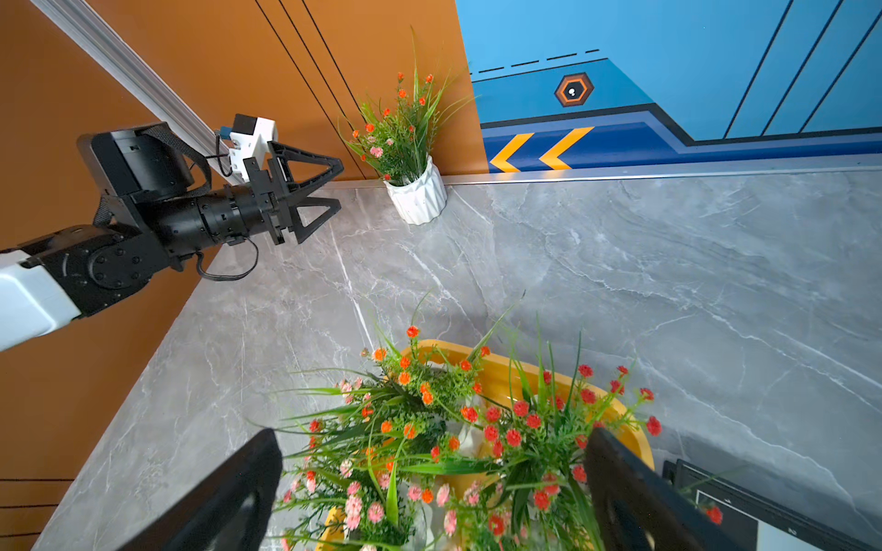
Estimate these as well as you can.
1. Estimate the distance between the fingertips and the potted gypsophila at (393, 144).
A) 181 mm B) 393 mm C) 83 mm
B
